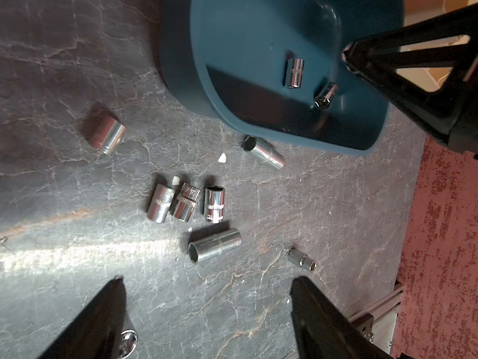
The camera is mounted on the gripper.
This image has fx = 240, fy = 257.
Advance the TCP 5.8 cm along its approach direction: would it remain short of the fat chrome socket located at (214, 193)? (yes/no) yes
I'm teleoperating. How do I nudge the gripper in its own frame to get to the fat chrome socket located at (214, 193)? right by 0.6 cm, down by 2.9 cm, forward by 10.0 cm
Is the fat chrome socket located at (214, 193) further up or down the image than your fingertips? up
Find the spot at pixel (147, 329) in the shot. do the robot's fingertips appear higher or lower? higher
